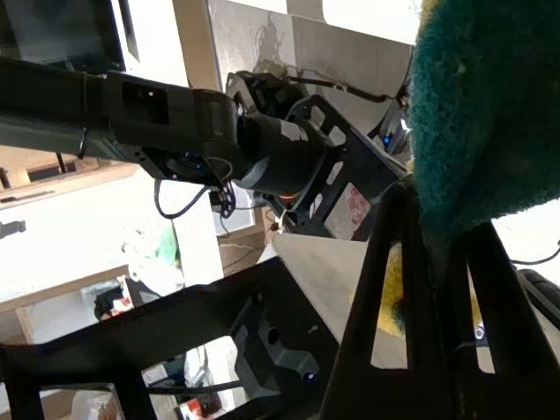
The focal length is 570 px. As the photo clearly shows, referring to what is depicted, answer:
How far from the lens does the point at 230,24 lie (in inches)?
132.93

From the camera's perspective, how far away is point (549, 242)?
1.129 metres

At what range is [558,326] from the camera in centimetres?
43.0

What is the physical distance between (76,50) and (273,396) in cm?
132.3

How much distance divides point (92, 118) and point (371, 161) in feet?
0.905

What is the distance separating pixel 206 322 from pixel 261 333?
0.113 feet

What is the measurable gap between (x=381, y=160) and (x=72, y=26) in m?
1.022

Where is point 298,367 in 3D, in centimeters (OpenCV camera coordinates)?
(1.0, 7.7, 27.8)

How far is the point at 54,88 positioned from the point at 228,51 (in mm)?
2990

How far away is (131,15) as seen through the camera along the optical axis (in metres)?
1.409

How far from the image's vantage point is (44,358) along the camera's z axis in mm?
279

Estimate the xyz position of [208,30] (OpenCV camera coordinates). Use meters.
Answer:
(-0.416, -1.091, 3.572)

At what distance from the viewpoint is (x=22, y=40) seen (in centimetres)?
135.0

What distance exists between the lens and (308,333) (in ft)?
0.925

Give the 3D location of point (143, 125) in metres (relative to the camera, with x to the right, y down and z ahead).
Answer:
(-0.118, -0.075, 0.532)

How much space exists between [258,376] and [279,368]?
14 millimetres

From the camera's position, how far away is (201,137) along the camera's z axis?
1.834 ft

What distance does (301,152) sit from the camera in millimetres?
634
